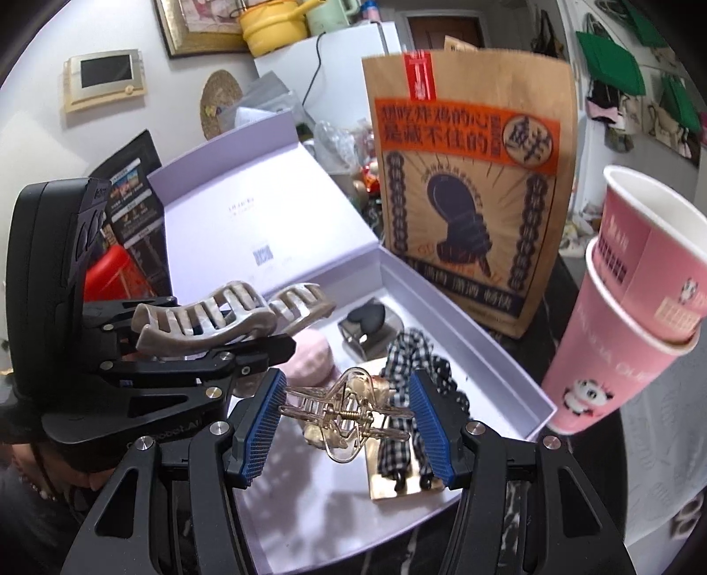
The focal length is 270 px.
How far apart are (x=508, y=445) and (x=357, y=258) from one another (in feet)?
0.712

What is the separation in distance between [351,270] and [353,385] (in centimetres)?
15.7

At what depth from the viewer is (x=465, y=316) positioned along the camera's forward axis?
0.596ft

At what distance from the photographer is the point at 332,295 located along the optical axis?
0.274 m

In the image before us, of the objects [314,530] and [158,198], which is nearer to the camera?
[314,530]

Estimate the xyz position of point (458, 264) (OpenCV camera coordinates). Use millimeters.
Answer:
(94, -32, 218)

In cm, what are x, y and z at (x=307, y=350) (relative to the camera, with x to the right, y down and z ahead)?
(-3.3, 3.9, 21.4)

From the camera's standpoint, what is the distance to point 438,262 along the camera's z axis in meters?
0.232

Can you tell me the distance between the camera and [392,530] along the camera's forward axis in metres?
0.132

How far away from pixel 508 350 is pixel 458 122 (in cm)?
19.2

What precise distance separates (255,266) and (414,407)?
20.9cm

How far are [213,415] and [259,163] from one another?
1.110 ft

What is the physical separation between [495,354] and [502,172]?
12.1 centimetres

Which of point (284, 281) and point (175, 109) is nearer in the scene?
point (284, 281)

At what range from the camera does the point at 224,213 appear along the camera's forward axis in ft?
0.952

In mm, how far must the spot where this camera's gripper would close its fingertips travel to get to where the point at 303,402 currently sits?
27

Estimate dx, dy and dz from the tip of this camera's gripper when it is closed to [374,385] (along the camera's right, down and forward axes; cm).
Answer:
(1.1, 0.3, -0.7)

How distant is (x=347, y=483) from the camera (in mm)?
165

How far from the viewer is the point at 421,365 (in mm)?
153

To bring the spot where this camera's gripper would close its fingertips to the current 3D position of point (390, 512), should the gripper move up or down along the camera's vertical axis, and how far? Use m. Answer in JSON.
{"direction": "down", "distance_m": 0.106}

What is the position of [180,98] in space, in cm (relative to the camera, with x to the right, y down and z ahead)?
(-47.0, -56.9, 49.0)

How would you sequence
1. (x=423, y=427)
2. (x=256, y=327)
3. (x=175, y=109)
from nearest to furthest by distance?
1. (x=423, y=427)
2. (x=256, y=327)
3. (x=175, y=109)

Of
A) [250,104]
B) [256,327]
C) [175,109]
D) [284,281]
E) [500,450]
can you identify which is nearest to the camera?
[500,450]

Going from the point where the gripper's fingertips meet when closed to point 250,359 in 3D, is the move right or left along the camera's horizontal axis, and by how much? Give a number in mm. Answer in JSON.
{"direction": "left", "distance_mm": 51}

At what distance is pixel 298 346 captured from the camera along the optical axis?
0.219 m

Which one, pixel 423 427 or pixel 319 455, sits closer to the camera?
pixel 423 427

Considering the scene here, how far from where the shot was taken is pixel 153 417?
0.075 metres
